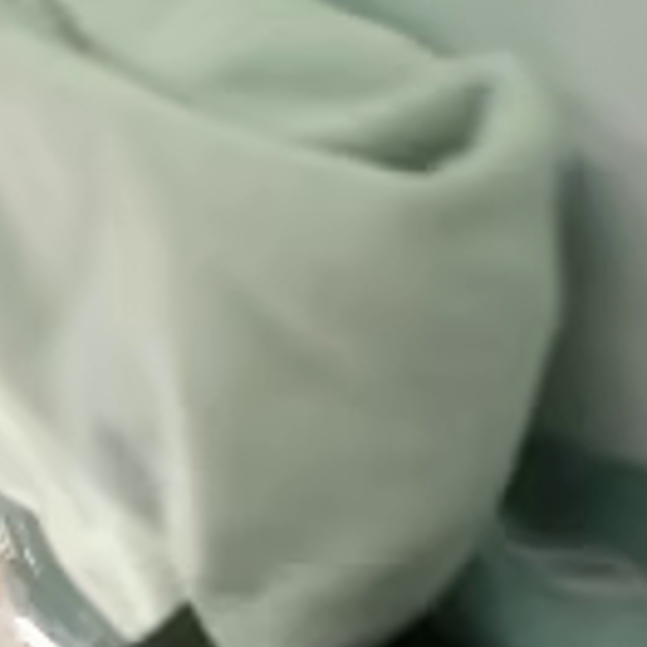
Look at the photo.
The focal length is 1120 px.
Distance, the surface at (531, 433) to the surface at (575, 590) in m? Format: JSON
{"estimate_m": 0.024}
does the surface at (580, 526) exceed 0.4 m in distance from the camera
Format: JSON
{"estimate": false}
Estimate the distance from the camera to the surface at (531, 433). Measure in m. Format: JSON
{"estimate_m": 0.148}
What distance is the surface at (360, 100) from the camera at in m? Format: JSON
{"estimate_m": 0.146}
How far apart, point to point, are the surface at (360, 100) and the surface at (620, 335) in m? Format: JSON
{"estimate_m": 0.045}
